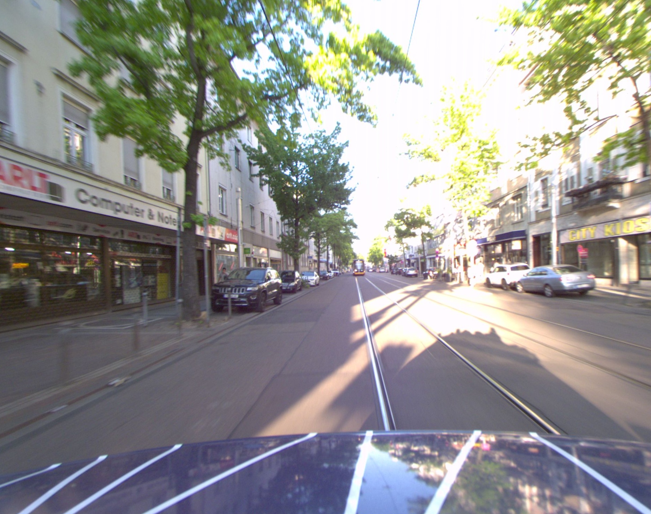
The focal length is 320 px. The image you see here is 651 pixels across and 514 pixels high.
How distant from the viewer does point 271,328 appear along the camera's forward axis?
960 centimetres

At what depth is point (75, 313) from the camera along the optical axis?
454 inches

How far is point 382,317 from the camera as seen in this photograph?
1046cm

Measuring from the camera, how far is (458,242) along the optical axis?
41.0 m

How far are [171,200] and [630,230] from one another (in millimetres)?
22953

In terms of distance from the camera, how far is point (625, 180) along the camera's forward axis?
14.2 metres

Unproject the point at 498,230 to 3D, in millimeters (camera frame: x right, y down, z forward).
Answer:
(16845, -2592, 28852)

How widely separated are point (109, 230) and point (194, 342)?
7.34 metres

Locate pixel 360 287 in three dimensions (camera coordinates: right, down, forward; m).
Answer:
(3.10, 2.56, 25.78)

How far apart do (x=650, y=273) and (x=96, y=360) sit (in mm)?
22414

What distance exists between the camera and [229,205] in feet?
81.6

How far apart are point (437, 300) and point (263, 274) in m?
7.88

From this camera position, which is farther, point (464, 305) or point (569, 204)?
point (569, 204)

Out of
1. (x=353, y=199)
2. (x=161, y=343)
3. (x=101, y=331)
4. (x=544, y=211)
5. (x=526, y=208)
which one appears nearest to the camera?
(x=161, y=343)

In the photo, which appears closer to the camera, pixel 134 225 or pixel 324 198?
pixel 134 225

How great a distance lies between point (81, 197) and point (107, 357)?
4.88 metres

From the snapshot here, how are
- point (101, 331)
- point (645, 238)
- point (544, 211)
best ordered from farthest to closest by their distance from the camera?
point (544, 211) > point (645, 238) > point (101, 331)

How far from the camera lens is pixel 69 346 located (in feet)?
27.0

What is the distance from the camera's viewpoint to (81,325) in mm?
11081

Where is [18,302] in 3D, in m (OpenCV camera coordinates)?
(-8.07, 1.25, 9.82)

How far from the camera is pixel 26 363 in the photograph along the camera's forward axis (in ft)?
22.6

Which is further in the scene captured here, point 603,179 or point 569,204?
point 569,204

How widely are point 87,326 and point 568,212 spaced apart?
81.6 feet
